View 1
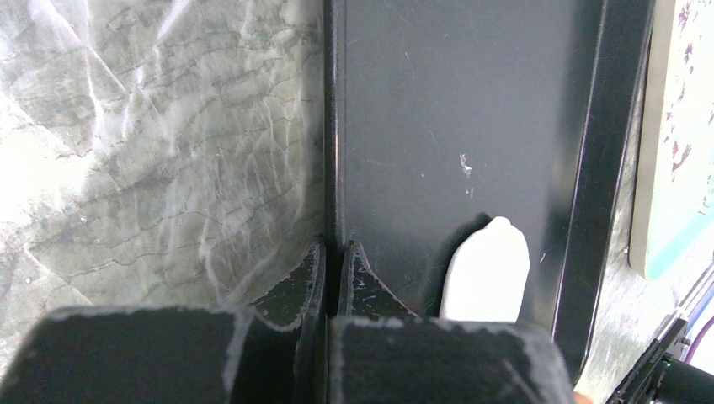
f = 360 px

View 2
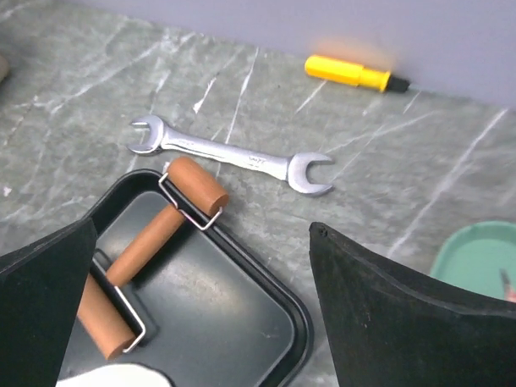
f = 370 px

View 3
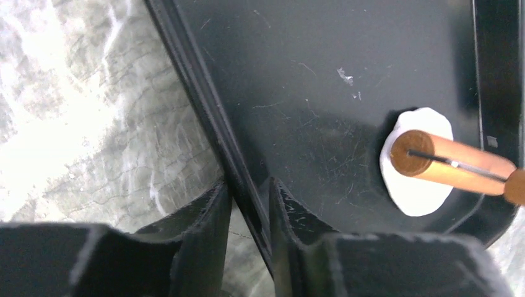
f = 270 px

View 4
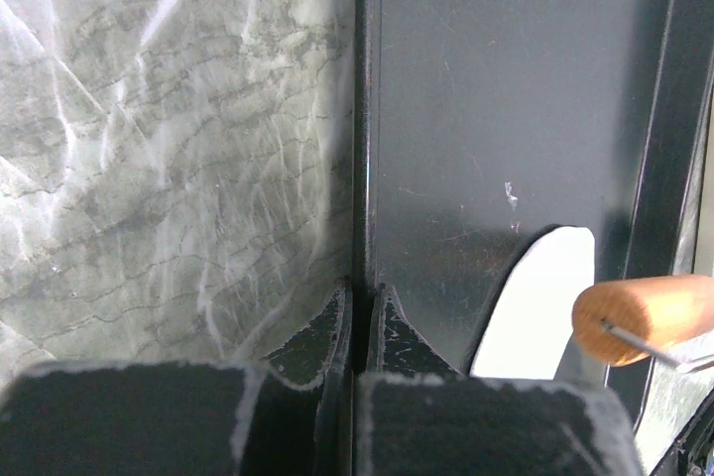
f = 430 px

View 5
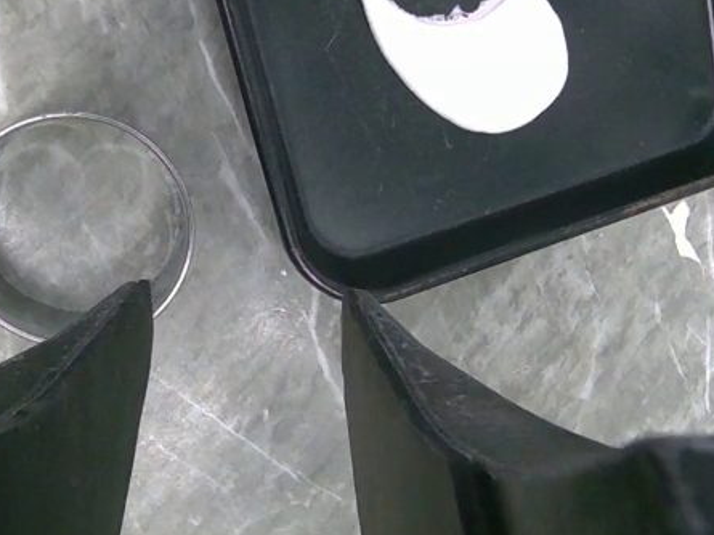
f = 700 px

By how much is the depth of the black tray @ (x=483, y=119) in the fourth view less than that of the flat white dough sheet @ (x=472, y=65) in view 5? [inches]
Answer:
4.5 inches
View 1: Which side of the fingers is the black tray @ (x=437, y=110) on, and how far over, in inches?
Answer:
right by 1.8 inches
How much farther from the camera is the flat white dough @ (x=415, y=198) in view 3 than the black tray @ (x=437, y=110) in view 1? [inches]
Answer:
1.2 inches
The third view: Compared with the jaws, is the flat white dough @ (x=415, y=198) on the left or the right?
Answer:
right
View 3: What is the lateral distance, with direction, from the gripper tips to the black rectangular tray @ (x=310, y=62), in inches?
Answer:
right by 1.3 inches
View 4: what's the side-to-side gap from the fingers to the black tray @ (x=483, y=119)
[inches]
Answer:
right by 1.8 inches
